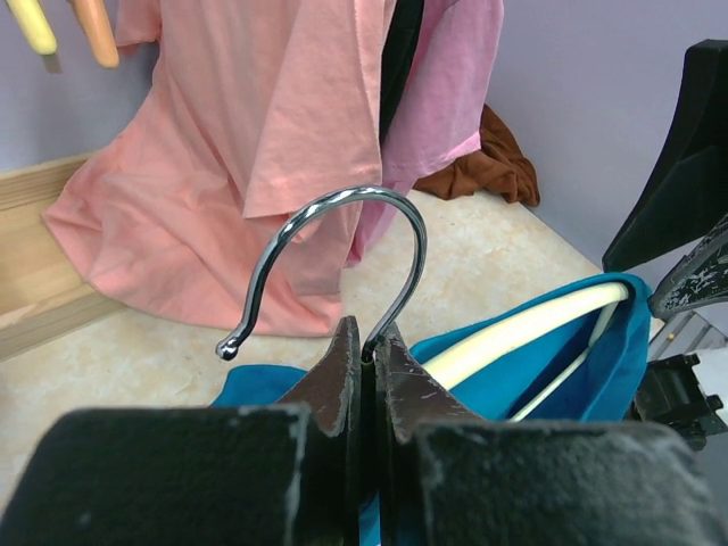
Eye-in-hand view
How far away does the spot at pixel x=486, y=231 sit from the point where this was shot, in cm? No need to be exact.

~76 centimetres

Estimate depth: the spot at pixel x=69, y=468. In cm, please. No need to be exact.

~3 centimetres

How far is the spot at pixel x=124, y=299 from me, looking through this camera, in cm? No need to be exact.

~51 centimetres

